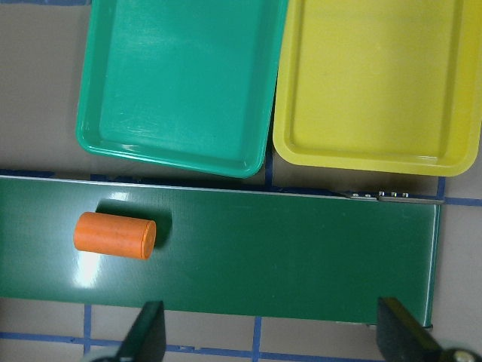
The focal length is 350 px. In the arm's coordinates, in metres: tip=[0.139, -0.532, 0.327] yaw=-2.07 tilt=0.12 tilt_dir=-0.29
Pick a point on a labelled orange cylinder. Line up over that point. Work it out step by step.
Labelled orange cylinder: pixel (101, 233)
Where the gripper would land: (258, 230)
Gap right in the image ≈ -0.180 m
Gap up in the image ≈ 0.002 m
Image right, in the arm's axes = (cos(yaw), sin(yaw)) = (cos(-2.07), sin(-2.07)) = (-0.479, -0.878)
Image up, in the arm's axes = (-sin(yaw), cos(yaw)) = (0.878, -0.479)
Move = gap right · image right + gap up · image up = -0.180 · (-0.479, -0.878) + 0.002 · (0.878, -0.479) = (0.088, 0.157) m
Goal = tip + move = (0.139, -0.532) + (0.088, 0.157) = (0.227, -0.375) m
Length of the move = √(0.088² + 0.157²) = 0.180 m
Lined up already (within 0.02 m)? 0.180 ≥ 0.02, so no
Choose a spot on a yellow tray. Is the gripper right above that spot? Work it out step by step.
Yellow tray: pixel (379, 92)
Where the gripper would land: (258, 230)
Gap right in the image ≈ 0.166 m
Gap up in the image ≈ 0.175 m
Image right, in the arm's axes = (cos(yaw), sin(yaw)) = (cos(-2.07), sin(-2.07)) = (-0.479, -0.878)
Image up, in the arm's axes = (-sin(yaw), cos(yaw)) = (0.878, -0.479)
Move = gap right · image right + gap up · image up = 0.166 · (-0.479, -0.878) + 0.175 · (0.878, -0.479) = (0.074, -0.230) m
Goal = tip + move = (0.139, -0.532) + (0.074, -0.230) = (0.213, -0.762) m
Length of the move = √(0.074² + (-0.230)²) = 0.242 m
Lined up (within 0.02 m)? 0.242 ≥ 0.02, so no
